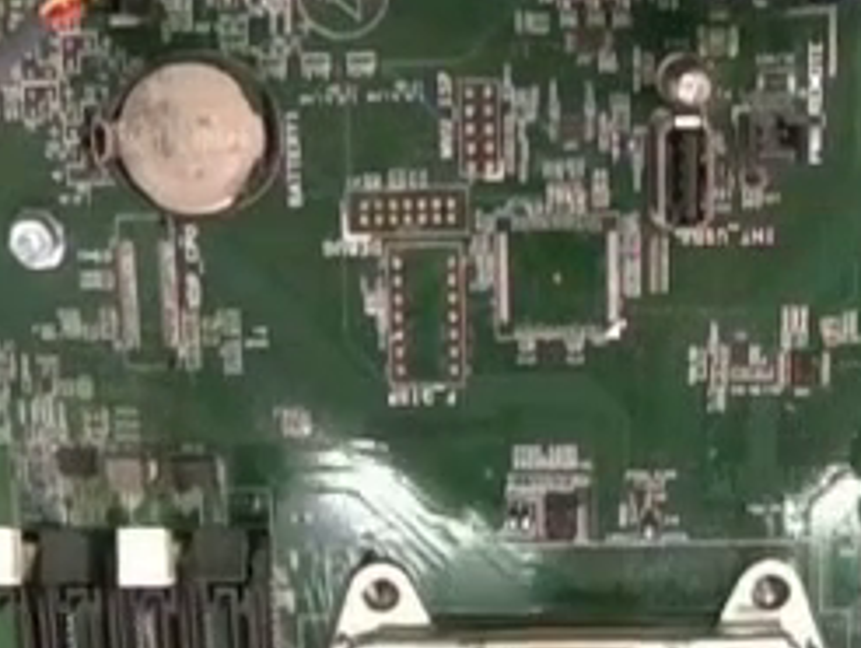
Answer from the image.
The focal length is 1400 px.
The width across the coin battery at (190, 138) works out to 0.020 meters.
